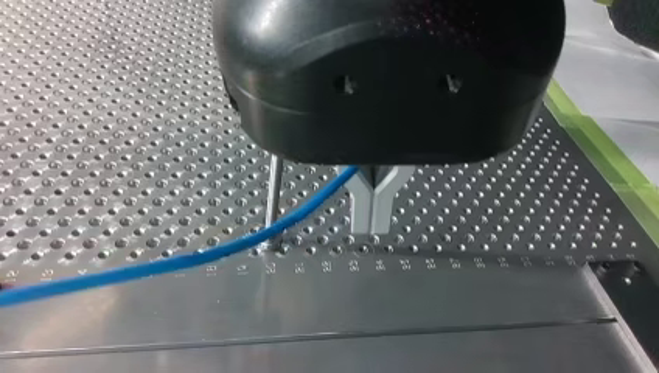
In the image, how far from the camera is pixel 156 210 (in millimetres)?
350

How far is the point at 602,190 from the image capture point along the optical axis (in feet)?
1.49

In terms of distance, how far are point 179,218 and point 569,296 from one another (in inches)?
11.61

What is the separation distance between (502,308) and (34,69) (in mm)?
466

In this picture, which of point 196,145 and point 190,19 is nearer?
point 196,145

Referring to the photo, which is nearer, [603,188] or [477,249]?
[477,249]

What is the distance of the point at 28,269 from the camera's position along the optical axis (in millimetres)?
299

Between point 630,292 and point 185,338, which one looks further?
point 630,292

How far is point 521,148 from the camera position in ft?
1.59

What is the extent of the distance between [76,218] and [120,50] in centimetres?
24.0

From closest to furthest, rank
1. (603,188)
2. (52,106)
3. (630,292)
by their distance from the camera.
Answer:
(630,292), (52,106), (603,188)

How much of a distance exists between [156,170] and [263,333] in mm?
170

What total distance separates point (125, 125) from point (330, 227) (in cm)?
20.4

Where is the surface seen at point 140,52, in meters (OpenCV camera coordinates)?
(-0.205, -0.158, 0.501)

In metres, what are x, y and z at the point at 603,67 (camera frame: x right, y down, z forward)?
(0.378, -0.188, 0.666)

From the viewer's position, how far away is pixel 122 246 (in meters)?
0.33

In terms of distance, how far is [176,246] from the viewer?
0.33 m

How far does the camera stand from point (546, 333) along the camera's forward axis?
1.069ft

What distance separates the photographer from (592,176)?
467 millimetres

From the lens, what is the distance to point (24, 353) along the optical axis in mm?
262

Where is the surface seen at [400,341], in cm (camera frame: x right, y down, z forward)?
(4.2, 9.0, 30.4)

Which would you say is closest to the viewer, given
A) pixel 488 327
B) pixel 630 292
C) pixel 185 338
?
pixel 185 338

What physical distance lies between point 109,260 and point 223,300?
0.08 m
